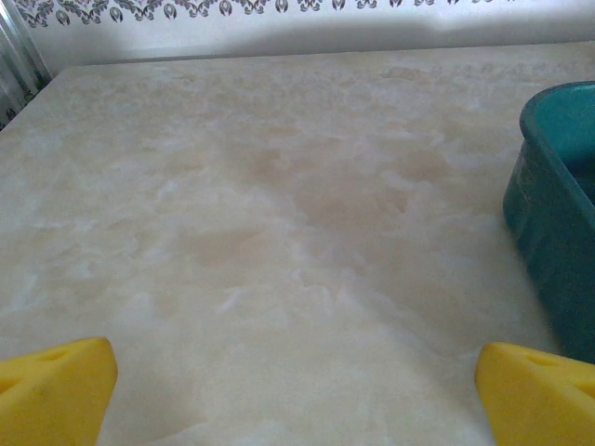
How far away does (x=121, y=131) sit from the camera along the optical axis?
307 millimetres

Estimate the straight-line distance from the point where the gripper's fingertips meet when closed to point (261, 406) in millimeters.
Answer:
72

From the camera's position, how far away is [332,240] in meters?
0.21

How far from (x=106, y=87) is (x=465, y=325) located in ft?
1.25

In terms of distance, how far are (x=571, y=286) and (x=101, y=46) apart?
0.48 metres

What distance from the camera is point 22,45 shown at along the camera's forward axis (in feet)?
1.33

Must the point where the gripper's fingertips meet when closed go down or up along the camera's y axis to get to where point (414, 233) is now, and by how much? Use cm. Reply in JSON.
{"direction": "up", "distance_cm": 3.0}

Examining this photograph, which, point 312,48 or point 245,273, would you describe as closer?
point 245,273

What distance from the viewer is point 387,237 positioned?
21.1 centimetres

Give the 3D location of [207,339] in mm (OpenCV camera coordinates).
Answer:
(-40, 54, 174)

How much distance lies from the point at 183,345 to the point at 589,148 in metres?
0.25

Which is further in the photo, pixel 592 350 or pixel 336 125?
pixel 336 125

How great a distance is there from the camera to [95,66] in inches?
15.92

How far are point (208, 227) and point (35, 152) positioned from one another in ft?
0.59

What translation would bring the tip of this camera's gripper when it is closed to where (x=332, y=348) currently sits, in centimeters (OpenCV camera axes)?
(1.8, 2.2, 7.3)

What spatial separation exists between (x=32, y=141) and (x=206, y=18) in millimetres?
218

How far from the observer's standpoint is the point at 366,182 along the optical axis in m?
0.24

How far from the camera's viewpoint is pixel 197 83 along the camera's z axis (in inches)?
14.23

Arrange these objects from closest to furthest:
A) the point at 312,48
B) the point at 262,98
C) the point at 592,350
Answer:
the point at 592,350 → the point at 262,98 → the point at 312,48

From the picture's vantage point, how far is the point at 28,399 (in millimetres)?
66

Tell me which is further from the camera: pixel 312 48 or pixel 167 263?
pixel 312 48

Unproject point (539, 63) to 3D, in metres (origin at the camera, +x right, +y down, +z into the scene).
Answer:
(0.241, -0.158, 0.350)

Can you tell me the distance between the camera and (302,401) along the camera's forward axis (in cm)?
15.2

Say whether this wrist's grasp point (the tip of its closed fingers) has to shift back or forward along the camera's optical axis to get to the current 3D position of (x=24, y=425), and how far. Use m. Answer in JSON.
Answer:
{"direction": "back", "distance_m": 0.028}

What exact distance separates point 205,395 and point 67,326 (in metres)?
0.08

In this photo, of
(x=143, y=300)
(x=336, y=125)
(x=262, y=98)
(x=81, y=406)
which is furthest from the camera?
(x=262, y=98)

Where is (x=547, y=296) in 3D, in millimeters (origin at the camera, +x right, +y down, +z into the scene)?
(116, 32, 163)
